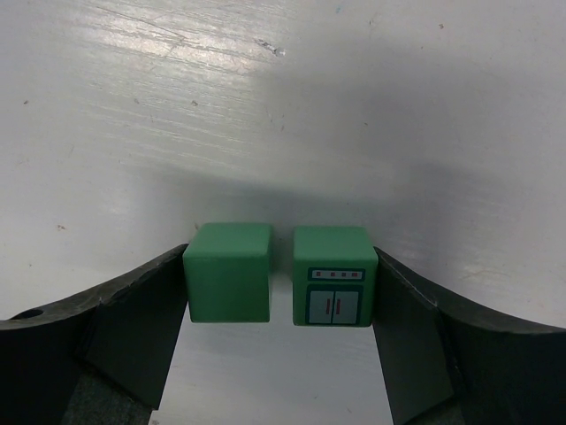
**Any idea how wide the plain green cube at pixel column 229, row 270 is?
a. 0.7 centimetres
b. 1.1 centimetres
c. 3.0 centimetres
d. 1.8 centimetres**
c. 3.0 centimetres

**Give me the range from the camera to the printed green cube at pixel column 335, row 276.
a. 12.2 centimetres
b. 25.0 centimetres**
a. 12.2 centimetres

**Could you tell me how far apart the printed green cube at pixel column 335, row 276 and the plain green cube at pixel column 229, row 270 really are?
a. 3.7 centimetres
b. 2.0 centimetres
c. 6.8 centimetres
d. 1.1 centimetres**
a. 3.7 centimetres

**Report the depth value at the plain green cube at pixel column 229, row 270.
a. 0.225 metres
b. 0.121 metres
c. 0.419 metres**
b. 0.121 metres

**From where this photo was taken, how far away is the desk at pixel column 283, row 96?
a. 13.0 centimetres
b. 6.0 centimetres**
a. 13.0 centimetres

